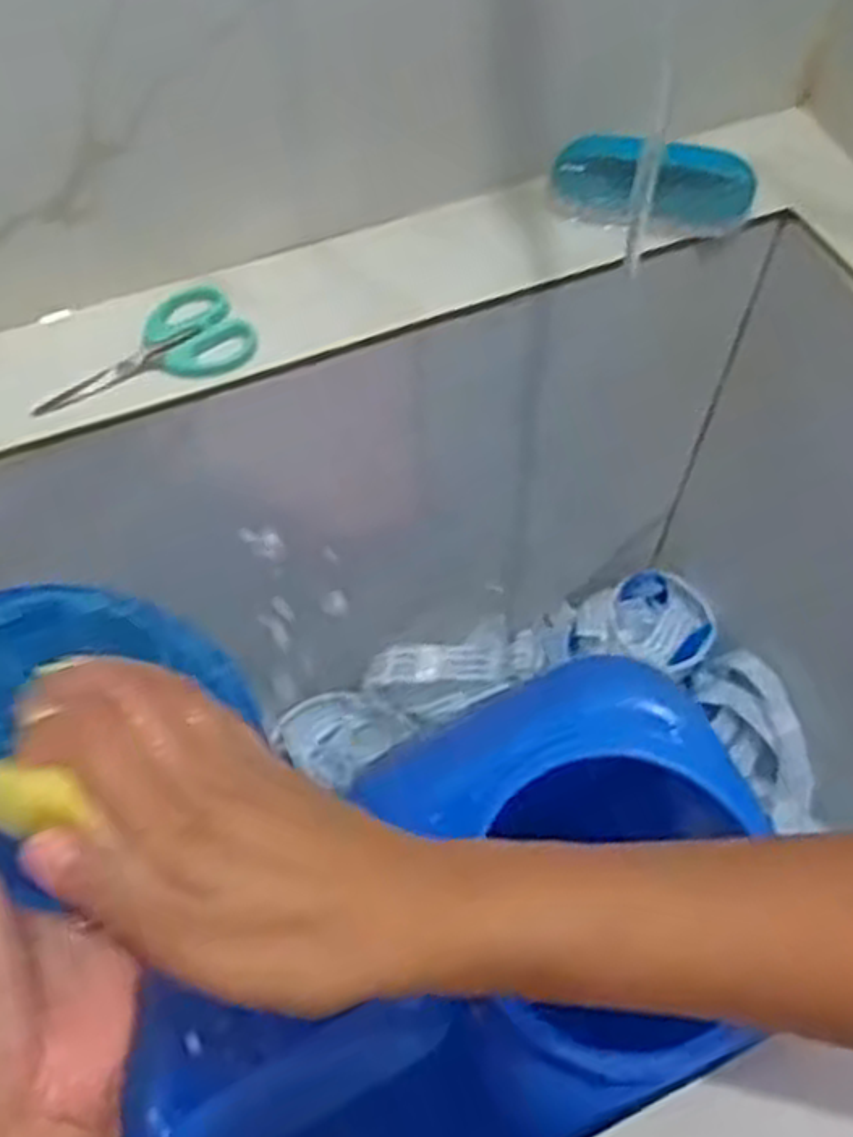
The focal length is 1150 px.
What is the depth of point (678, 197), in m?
0.690
